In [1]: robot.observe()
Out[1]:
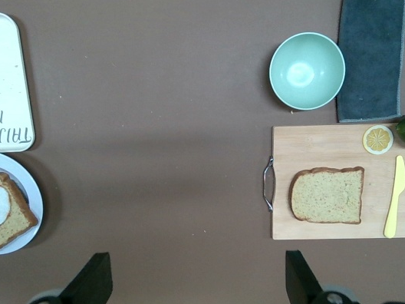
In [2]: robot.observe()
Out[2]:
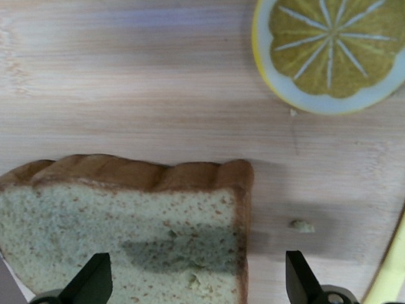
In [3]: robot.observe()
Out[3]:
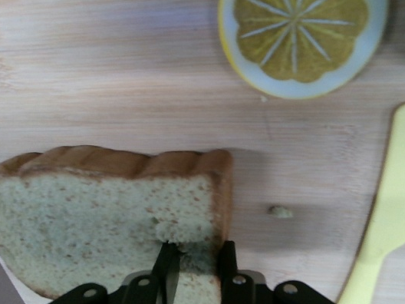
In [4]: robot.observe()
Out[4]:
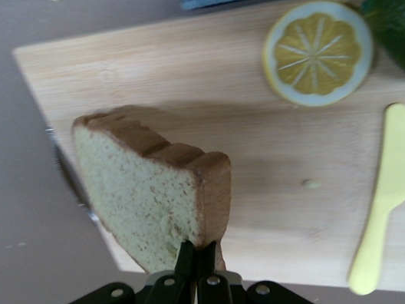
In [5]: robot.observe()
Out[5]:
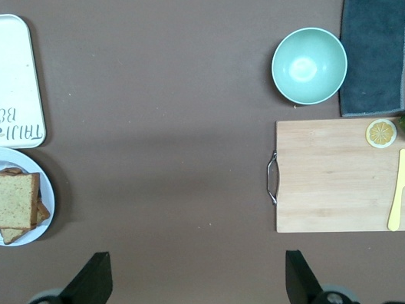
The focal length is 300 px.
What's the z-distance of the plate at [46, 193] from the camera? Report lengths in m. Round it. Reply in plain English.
It's about 0.64 m away.
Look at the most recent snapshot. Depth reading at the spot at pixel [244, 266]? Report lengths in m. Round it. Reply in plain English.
I'd say 0.66 m.
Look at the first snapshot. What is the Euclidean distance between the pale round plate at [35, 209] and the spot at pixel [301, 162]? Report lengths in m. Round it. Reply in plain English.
approx 0.54 m
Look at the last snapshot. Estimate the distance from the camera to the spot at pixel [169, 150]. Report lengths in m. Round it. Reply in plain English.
Roughly 0.62 m.
